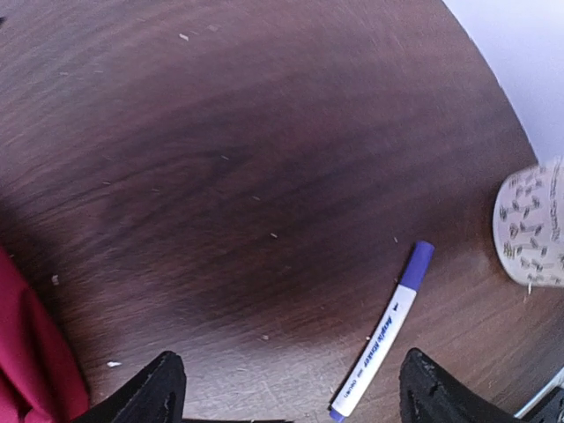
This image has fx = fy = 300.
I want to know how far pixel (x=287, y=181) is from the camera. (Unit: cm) Its depth is about 18 centimeters.
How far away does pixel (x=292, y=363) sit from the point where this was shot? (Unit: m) It's roughly 0.16 meters from the lens.
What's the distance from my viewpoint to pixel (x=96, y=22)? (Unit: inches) Approximately 7 inches.
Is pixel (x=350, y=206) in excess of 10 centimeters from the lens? yes
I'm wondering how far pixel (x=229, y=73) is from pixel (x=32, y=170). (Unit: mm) Close to 165 millimeters.
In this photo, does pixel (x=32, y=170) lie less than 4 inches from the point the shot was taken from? no
